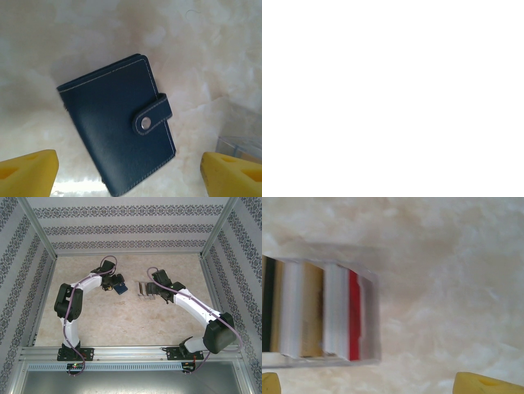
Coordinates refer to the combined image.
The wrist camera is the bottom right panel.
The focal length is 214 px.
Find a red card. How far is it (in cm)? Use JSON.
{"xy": [353, 313], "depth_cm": 20.0}
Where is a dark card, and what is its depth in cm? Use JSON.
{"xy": [269, 305], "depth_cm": 18.9}
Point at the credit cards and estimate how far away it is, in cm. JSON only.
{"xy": [311, 308], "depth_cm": 19.4}
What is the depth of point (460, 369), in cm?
23.5
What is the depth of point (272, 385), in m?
0.09
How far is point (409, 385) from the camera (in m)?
0.23
